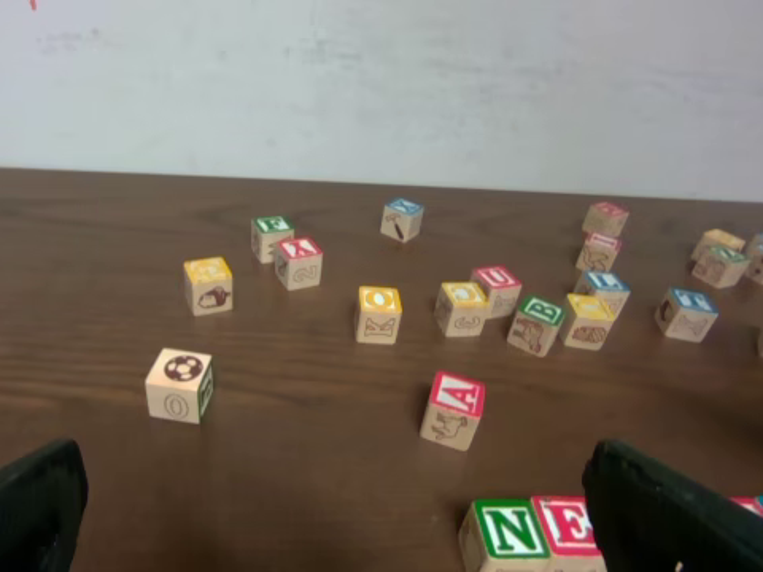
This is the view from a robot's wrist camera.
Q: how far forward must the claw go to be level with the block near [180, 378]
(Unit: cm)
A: approximately 16.5 cm
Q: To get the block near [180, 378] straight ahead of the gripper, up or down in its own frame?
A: down
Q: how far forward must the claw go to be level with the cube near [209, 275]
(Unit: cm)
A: approximately 26.8 cm
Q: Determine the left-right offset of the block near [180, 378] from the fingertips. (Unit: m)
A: 0.084 m left
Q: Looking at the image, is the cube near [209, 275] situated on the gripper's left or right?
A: left
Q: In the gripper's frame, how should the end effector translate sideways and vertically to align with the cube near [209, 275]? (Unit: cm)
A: 8.8 cm left, 8.5 cm down
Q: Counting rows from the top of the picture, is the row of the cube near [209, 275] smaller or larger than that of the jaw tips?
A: smaller
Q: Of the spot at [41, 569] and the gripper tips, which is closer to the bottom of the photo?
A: the spot at [41, 569]
